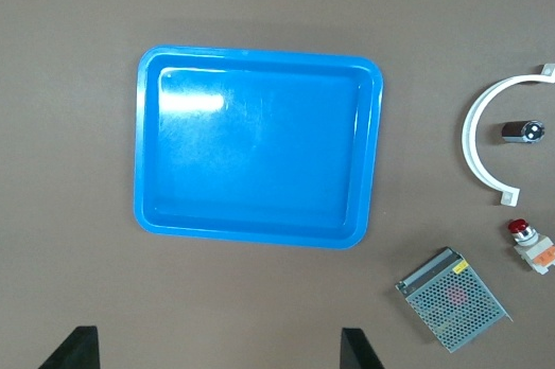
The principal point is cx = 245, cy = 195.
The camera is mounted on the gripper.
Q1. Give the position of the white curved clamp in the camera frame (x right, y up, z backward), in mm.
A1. (405, 166, -538)

